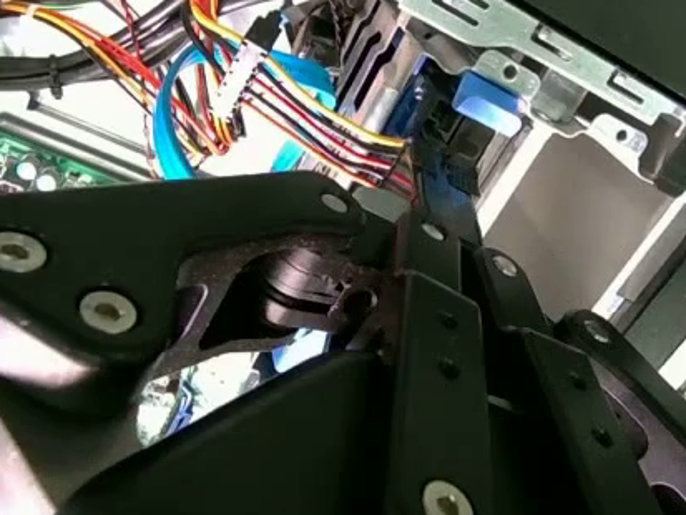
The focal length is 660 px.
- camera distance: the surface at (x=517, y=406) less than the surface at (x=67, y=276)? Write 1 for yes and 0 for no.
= 0
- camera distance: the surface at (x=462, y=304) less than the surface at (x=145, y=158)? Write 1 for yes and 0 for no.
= 1
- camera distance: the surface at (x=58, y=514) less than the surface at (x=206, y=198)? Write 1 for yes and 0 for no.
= 1
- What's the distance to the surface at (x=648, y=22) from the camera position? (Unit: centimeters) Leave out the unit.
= 13.6
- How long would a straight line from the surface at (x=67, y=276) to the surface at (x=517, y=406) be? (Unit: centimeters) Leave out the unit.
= 6.3
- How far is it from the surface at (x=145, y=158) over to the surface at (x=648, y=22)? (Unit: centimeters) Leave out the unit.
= 24.1
